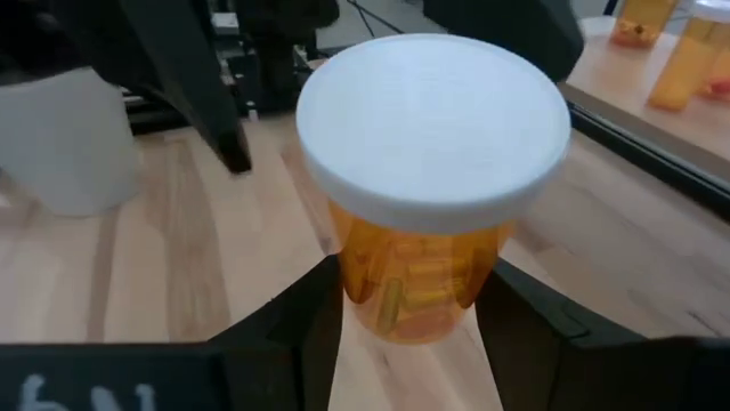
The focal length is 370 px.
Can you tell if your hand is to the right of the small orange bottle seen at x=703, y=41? no
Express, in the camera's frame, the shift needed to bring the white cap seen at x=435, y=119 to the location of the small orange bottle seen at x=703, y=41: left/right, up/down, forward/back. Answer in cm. right 19.2 cm; up 8.5 cm; forward 15.9 cm
